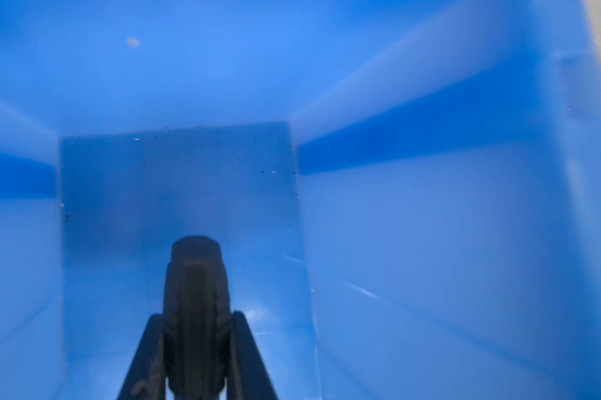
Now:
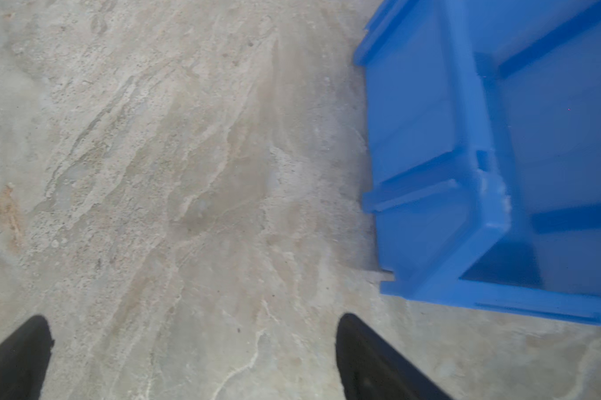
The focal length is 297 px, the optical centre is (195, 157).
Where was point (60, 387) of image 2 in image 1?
out of view
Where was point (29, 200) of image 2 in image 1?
out of view
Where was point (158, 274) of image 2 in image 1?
out of view
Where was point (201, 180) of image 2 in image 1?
out of view
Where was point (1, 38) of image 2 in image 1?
out of view
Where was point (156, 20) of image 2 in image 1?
out of view
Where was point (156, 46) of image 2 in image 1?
out of view
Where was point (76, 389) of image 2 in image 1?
out of view
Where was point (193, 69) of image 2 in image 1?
out of view
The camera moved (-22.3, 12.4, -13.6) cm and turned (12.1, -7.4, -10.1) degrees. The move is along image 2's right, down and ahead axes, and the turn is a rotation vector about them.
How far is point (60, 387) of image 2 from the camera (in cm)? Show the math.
Match in image 1: out of view, so can't triangulate
Depth ≈ 21.9 cm
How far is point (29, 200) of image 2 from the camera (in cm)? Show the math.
Match in image 1: out of view, so can't triangulate
Depth ≈ 26.3 cm
